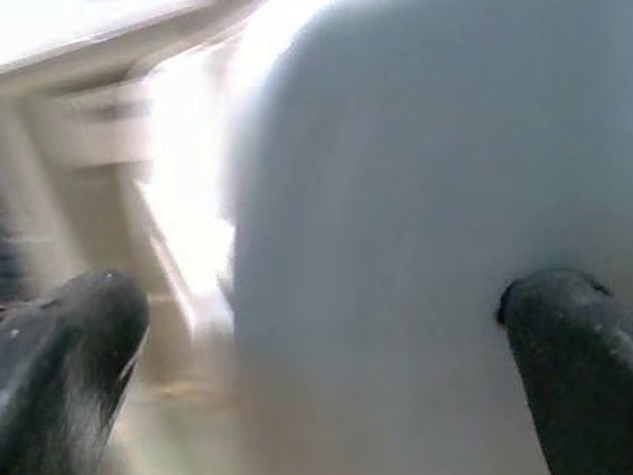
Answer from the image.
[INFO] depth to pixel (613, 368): 0.070 m
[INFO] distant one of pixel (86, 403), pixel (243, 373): pixel (243, 373)
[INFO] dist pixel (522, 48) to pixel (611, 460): 0.058 m
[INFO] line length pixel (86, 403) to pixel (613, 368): 0.066 m
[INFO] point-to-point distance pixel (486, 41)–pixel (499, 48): 0.002 m
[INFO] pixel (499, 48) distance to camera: 0.087 m
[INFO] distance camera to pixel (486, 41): 0.086 m
